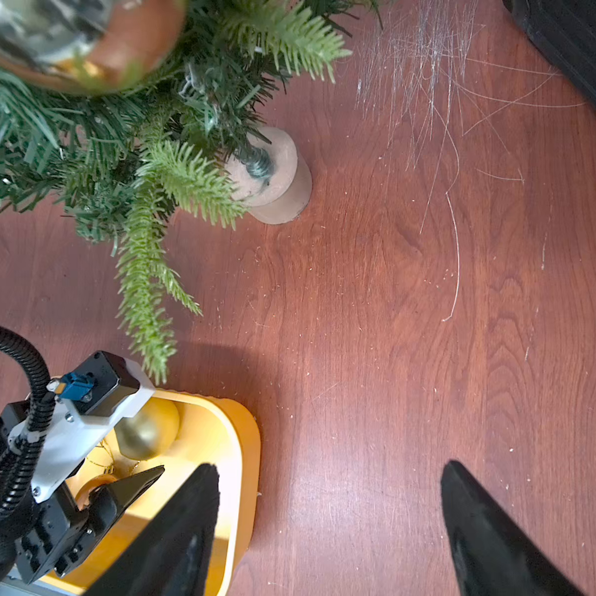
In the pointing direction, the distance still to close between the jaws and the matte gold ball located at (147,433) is 0.171 meters.
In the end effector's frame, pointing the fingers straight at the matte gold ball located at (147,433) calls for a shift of 0.182 meters left and 0.173 meters down.
